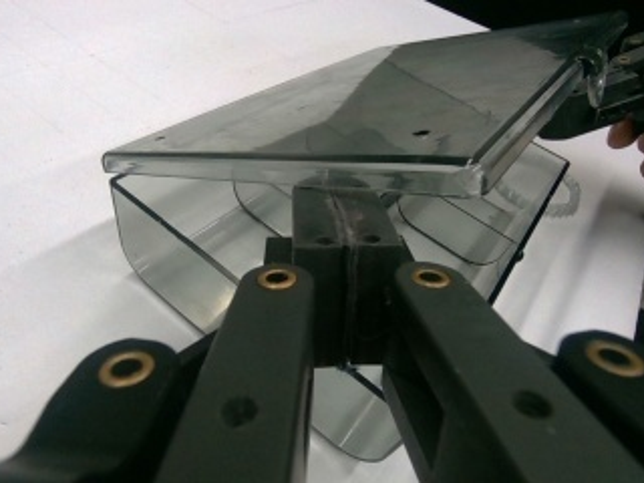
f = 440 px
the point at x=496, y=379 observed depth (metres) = 0.055
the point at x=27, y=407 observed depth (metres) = 0.131
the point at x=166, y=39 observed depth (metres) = 0.312
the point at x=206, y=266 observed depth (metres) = 0.133
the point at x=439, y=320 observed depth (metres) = 0.067
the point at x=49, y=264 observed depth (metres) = 0.166
